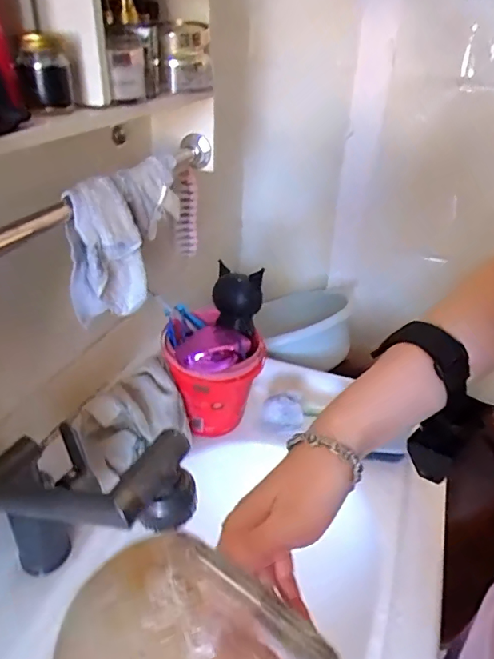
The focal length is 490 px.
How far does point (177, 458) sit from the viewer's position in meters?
0.36

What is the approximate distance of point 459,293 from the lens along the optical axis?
1.132 feet

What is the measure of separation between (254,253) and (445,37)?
54.6 cm

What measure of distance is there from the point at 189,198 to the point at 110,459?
1.167 feet

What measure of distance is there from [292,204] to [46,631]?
0.95 metres

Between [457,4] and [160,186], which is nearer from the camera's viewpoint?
[160,186]

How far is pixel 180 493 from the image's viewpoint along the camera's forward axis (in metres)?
0.36

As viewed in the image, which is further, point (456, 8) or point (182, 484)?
point (456, 8)

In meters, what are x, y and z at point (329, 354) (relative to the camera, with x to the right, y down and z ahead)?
(0.145, 0.044, 0.853)

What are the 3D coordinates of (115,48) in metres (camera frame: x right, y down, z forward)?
(-0.111, -0.236, 0.408)

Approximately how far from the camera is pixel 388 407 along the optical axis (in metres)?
0.29

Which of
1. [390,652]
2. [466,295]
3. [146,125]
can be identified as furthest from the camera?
[146,125]

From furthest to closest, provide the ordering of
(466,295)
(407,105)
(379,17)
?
(407,105), (379,17), (466,295)

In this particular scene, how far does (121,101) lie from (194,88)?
0.12 meters

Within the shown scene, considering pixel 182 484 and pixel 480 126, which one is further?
pixel 480 126

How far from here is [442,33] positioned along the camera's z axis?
78.7 centimetres

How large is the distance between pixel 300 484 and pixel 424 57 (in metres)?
0.80

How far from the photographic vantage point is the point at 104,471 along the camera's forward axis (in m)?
0.62

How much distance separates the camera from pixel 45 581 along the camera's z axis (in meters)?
0.51

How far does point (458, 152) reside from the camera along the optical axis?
87.6 centimetres

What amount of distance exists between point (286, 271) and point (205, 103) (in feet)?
2.39

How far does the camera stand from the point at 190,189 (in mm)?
647

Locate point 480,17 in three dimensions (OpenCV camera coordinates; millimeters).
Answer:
(379, -507, 790)
